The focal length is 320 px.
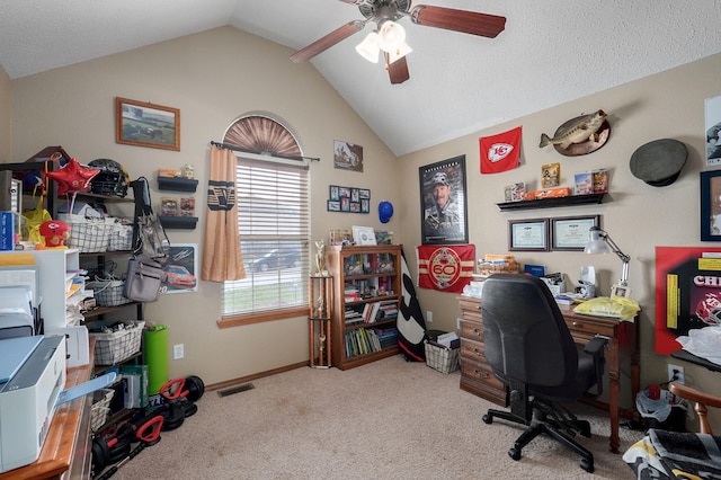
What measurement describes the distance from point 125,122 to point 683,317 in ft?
13.7

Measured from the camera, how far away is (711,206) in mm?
1948

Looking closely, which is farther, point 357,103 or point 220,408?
point 357,103

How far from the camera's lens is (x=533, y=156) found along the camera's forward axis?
2.79 m

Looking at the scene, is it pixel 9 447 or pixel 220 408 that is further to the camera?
pixel 220 408

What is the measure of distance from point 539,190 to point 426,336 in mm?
1828

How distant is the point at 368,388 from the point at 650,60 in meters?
3.18

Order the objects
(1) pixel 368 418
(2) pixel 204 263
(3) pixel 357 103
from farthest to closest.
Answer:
(3) pixel 357 103 > (2) pixel 204 263 > (1) pixel 368 418

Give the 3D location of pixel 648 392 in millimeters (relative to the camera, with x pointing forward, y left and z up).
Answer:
(2094, -1904, -1009)

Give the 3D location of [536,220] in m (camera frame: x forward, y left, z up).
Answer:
(2.77, -1.54, 0.17)

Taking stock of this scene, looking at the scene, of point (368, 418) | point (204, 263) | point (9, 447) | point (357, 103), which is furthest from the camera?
point (357, 103)

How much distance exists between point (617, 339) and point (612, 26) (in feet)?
6.49

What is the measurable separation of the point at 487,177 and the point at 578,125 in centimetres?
85

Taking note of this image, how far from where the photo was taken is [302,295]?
3412 millimetres

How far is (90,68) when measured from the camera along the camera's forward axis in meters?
2.33

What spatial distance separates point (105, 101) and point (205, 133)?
2.30ft

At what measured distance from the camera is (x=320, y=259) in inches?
133

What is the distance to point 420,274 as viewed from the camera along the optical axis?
381 centimetres

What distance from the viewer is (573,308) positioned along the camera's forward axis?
2221mm

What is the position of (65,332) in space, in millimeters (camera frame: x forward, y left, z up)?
(1354, 1260, -398)

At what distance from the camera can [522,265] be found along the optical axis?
9.46 feet

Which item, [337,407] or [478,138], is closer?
[337,407]

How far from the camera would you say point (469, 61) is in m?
2.62
